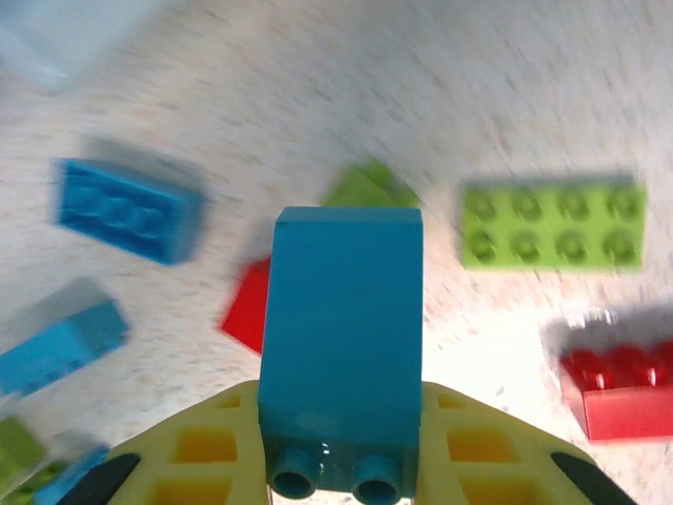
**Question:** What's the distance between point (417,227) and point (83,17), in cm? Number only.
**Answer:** 15.5

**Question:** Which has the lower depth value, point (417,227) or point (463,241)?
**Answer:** point (417,227)

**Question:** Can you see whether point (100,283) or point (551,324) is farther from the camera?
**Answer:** point (100,283)

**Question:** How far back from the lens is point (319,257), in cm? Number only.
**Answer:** 8.0

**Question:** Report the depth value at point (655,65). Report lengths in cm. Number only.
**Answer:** 14.6

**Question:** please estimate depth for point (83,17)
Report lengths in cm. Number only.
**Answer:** 15.1

